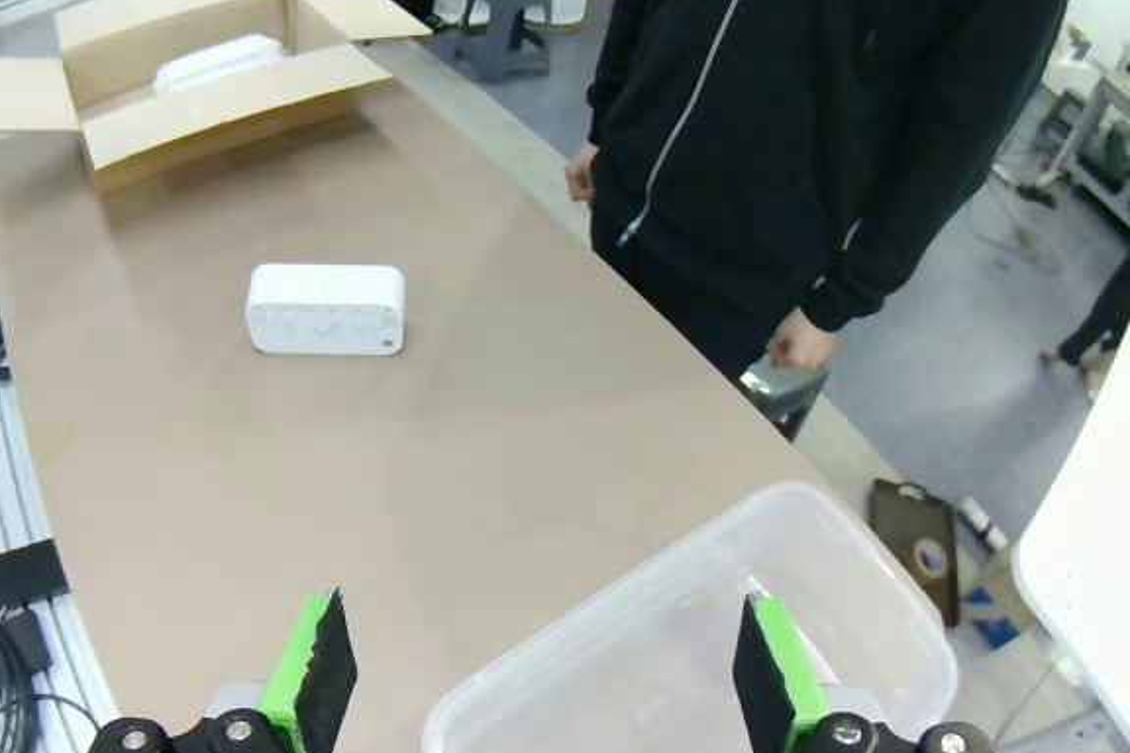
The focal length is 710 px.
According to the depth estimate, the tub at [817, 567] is 19.2 in from the camera.
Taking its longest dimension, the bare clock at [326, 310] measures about 5.3 in.
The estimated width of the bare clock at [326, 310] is 3.1 in.
